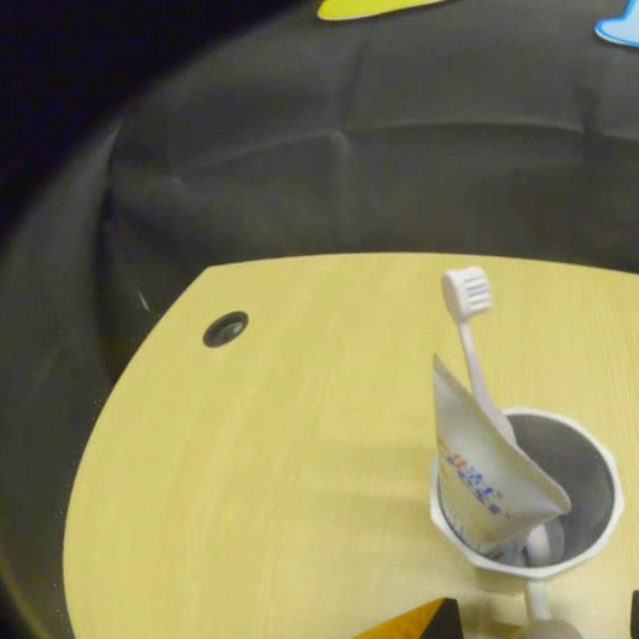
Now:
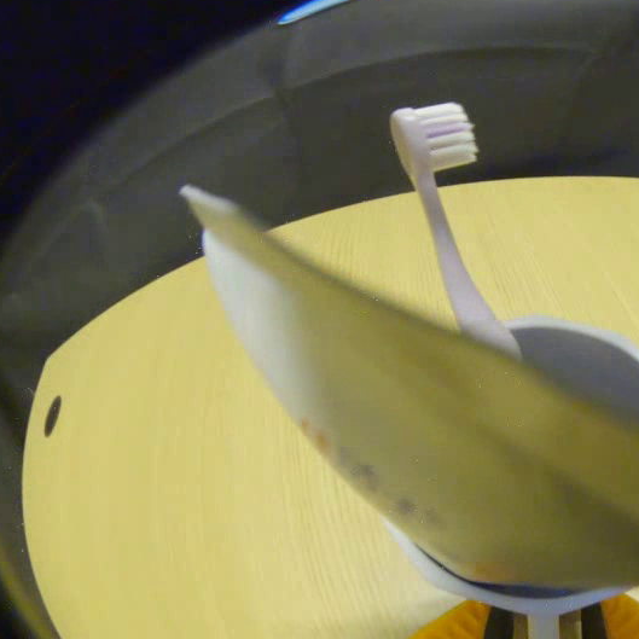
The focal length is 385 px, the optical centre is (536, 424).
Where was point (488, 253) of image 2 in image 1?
out of view
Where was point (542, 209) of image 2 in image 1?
out of view
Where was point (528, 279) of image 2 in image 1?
out of view
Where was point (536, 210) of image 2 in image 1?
out of view
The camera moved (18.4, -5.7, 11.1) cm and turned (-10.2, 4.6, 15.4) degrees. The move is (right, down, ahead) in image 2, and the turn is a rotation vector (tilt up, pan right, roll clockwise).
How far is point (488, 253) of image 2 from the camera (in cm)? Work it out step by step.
Same point in image 1: out of view, so can't triangulate
Estimated depth ≈ 24.3 cm
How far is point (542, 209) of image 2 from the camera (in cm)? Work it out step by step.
Same point in image 1: out of view, so can't triangulate
Estimated depth ≈ 27.0 cm
